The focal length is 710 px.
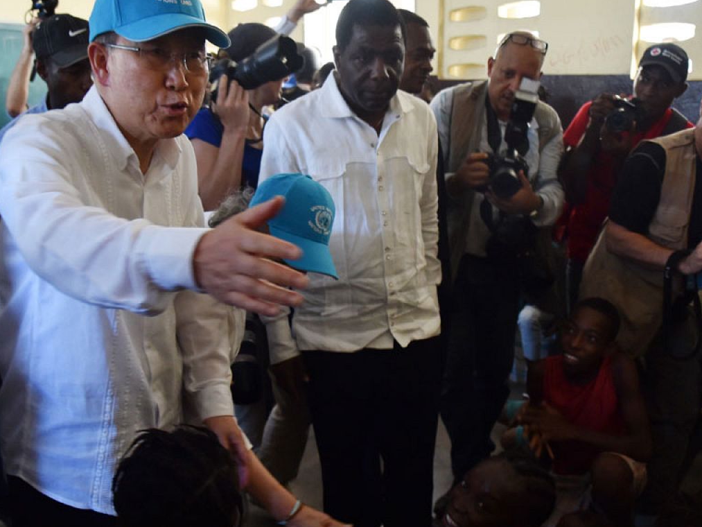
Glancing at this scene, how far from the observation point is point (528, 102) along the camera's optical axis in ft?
9.10

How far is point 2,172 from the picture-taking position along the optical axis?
3.85 feet

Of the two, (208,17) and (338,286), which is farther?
(208,17)

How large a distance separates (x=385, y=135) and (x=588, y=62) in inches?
139

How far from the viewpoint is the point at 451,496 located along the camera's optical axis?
195 centimetres

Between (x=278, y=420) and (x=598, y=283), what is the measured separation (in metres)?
1.37

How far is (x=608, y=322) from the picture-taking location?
8.44ft

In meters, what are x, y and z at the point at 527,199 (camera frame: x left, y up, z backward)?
(-0.65, 0.24, -2.58)

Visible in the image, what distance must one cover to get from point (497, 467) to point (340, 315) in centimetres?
61

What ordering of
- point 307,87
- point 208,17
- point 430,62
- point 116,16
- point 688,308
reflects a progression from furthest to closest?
point 208,17
point 307,87
point 430,62
point 688,308
point 116,16

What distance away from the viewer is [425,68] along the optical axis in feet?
9.87

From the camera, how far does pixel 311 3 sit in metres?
3.11

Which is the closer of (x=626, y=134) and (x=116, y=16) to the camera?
(x=116, y=16)

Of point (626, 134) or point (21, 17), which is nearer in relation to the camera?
point (626, 134)

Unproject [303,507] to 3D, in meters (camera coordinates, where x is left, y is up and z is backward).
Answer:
(0.09, -0.50, -1.49)

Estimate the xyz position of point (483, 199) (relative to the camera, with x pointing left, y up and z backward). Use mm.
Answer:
(-524, 254, -2776)

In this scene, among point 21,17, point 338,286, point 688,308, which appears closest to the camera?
point 338,286

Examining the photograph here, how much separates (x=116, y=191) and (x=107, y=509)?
0.58 metres

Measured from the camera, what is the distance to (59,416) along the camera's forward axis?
134cm

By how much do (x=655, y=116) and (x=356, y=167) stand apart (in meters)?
1.69

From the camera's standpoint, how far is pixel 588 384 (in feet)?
8.63

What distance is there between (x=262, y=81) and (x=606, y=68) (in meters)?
3.46

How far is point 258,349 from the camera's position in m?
2.38
